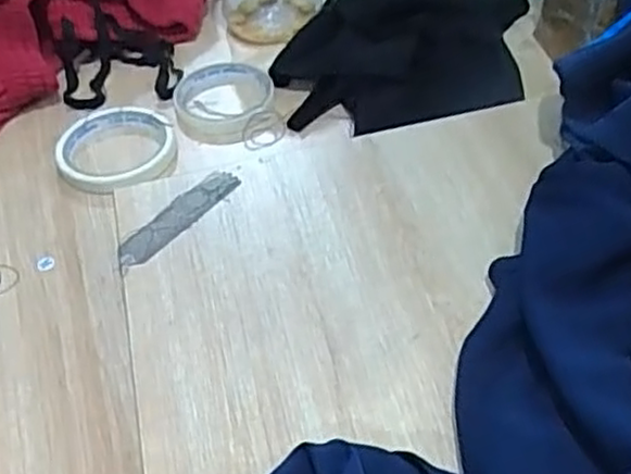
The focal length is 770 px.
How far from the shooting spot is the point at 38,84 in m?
0.673

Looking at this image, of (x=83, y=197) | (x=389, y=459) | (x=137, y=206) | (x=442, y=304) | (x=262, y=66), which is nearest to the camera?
(x=389, y=459)

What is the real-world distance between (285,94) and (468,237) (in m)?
0.248

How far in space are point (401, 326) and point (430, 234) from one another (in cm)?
8.0

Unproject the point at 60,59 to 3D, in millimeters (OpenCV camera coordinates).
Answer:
(-236, -164, 714)

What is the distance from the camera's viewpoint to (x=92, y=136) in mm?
644

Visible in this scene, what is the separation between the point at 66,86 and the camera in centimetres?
69.4

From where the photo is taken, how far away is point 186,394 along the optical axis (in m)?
0.430

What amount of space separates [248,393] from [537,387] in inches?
6.11

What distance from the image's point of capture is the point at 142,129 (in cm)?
65.1

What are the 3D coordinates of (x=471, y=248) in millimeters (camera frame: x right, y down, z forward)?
(99, 7, 481)

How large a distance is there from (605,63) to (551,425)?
0.249m

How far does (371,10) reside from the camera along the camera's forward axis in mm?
688

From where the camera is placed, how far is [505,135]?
1.828ft

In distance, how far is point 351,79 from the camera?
663 mm

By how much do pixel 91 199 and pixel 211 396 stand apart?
0.241 meters

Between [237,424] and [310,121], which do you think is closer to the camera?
[237,424]

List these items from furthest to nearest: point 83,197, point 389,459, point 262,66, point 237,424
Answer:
point 262,66, point 83,197, point 237,424, point 389,459

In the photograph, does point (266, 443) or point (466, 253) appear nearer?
point (266, 443)

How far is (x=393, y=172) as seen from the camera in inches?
21.15

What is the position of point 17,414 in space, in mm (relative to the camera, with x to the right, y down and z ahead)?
(-182, 109, 474)

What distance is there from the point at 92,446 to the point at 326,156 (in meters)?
0.252
